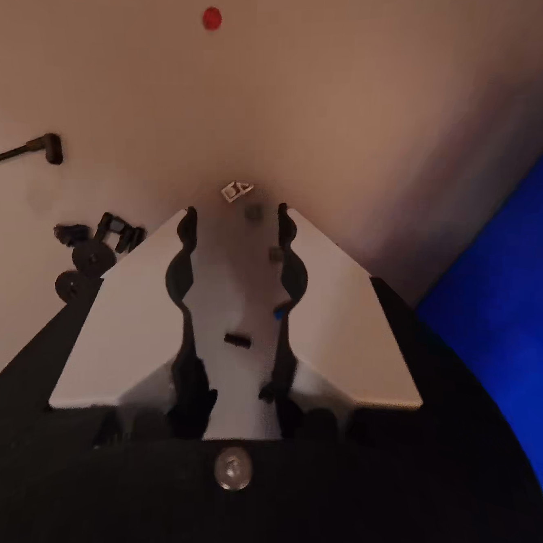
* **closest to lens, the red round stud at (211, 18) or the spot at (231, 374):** the red round stud at (211, 18)
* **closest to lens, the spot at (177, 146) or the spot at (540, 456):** the spot at (540, 456)
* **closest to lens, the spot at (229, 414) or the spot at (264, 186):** the spot at (264, 186)
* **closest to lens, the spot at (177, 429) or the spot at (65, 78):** the spot at (65, 78)
